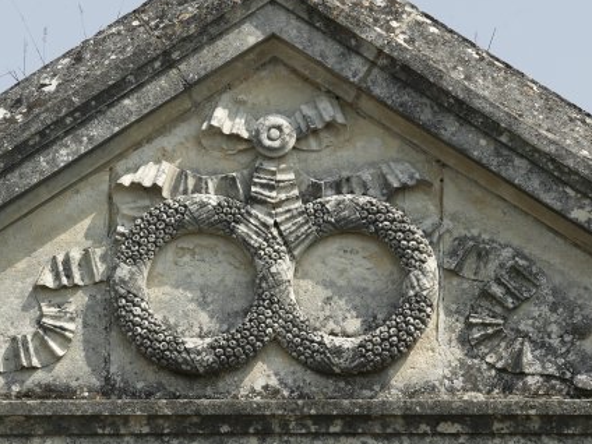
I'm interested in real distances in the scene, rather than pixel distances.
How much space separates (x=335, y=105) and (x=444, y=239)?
756mm

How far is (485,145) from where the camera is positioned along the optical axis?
18.8m

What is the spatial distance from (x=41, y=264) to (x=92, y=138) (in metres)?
0.60

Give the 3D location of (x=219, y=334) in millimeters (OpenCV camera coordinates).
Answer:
(-319, 471, 18955)

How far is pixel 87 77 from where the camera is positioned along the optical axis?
1907 centimetres

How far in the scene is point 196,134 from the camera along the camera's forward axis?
19.3m

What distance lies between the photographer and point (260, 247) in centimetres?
1902

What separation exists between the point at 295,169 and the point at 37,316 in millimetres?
1268

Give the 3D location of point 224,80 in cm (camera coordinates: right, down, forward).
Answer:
(-31, -61, 1932)

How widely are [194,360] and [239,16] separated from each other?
4.99ft

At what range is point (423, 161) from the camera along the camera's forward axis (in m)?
19.2

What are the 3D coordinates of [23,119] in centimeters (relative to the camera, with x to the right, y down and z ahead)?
(-115, -43, 1903)

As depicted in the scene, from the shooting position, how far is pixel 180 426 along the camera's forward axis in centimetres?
1856

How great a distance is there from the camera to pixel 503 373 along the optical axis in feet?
61.4

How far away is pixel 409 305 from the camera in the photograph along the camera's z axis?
61.8 ft

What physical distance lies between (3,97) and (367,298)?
70.2 inches

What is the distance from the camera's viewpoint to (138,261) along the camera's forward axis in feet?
62.4

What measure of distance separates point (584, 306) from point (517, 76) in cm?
104
